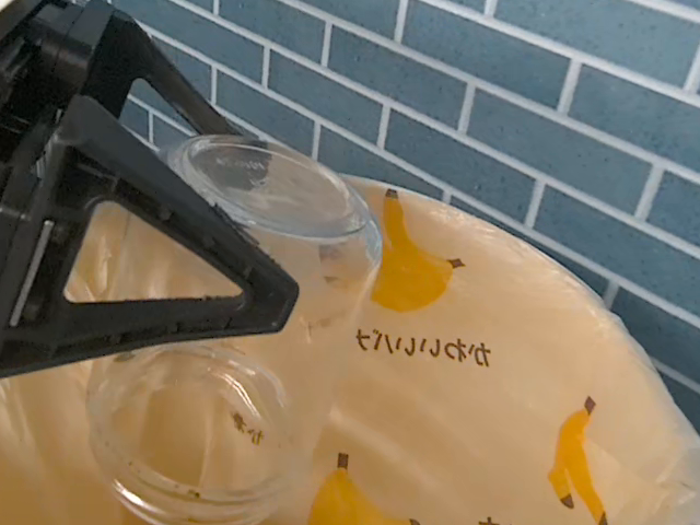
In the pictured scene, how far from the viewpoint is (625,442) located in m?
0.320

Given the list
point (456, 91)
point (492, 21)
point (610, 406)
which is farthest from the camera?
point (456, 91)

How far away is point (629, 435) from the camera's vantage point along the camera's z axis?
0.318 metres

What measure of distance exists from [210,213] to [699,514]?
18.8cm

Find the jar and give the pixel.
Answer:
(327,296)

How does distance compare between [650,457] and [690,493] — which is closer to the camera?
[690,493]

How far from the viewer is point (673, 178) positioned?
0.472 m

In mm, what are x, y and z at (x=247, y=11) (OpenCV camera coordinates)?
(-91, -207, 624)

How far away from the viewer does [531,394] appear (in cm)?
36.6

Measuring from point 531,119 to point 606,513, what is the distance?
0.868 feet

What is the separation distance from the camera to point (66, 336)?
0.172 m

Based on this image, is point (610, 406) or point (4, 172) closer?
point (4, 172)

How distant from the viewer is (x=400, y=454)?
16.09 inches

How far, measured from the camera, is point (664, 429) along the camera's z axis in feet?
0.988

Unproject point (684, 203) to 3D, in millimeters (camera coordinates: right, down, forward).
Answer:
(204, -37, 475)

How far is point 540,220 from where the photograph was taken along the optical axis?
21.35 inches

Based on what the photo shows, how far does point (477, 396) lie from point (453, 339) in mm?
28

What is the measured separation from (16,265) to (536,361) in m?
0.260
